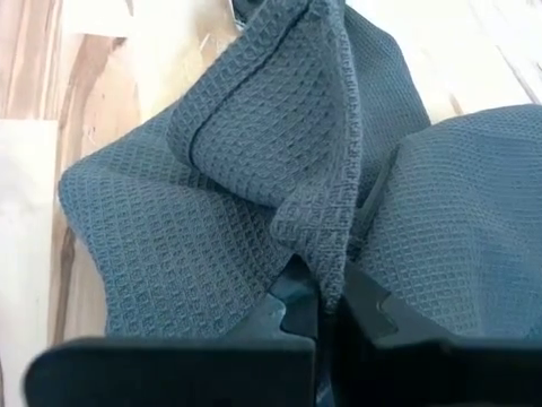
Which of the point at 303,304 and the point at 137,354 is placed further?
the point at 303,304

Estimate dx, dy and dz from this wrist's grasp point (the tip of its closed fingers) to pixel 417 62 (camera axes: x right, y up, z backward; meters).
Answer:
(0.123, 0.150, -0.230)

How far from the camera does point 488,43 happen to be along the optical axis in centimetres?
39.9

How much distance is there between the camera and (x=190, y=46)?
0.863ft

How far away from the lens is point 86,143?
0.677 ft

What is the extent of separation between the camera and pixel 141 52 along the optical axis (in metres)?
0.248

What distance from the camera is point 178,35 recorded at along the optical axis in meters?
0.266

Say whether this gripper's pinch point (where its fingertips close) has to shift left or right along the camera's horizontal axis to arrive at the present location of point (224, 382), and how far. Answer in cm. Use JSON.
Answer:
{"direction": "left", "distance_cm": 1.9}

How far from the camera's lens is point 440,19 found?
15.44 inches

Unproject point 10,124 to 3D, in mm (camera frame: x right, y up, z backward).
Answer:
(-138, 42, -199)

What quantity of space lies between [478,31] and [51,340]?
1.584 feet

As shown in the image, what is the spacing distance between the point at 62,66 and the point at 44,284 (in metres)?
0.135

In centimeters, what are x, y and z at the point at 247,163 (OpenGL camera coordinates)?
(-0.7, 1.3, -11.7)

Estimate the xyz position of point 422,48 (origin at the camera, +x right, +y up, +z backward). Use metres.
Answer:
(0.149, 0.152, -0.354)

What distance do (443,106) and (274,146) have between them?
0.862 ft

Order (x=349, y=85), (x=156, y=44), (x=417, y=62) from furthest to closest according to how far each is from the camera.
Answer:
(x=417, y=62), (x=156, y=44), (x=349, y=85)

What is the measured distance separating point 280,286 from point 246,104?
0.062m

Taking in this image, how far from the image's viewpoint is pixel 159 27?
0.865 feet

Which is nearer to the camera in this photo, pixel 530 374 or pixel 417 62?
pixel 530 374

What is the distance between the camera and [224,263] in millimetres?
134

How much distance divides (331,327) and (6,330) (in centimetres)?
14.6

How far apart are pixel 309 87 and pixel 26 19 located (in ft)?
0.729

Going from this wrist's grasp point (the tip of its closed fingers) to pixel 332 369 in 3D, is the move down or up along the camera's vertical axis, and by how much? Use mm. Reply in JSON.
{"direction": "down", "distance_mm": 22}

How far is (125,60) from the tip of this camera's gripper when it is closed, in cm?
20.4

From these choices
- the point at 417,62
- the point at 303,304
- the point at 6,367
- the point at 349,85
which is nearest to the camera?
the point at 303,304

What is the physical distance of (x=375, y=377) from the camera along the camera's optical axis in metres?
0.062

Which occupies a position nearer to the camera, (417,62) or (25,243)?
(25,243)
